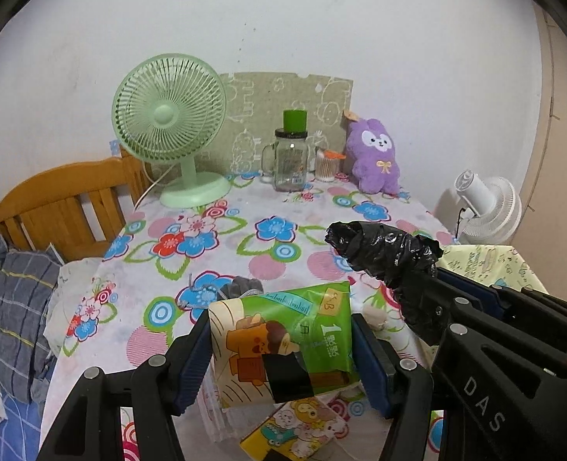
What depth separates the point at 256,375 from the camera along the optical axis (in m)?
0.089

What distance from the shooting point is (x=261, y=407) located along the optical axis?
17.4cm

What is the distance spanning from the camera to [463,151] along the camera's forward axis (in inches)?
26.76

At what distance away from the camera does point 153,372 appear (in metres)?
0.061

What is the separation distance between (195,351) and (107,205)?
2.380 ft

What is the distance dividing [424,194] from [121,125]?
922 mm

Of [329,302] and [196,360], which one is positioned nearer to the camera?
[196,360]

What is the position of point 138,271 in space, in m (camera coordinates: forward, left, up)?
(0.317, 0.224, -0.059)

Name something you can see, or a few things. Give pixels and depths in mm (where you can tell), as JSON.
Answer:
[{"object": "wooden headboard", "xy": [61, 210]}, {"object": "flowered table", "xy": [279, 214], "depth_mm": 464}, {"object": "green tissue pack", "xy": [282, 342], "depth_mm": 98}]

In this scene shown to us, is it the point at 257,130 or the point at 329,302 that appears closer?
the point at 329,302

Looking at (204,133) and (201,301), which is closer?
(201,301)

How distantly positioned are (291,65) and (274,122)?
0.548 ft

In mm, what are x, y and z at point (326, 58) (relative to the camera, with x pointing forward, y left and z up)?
(500, -112, 453)

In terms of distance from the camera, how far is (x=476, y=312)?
2.86 inches

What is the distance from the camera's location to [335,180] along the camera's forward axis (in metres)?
0.628

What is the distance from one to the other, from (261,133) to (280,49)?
0.239 m

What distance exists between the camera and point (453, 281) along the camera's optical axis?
11.0 cm

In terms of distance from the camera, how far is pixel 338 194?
1.798ft
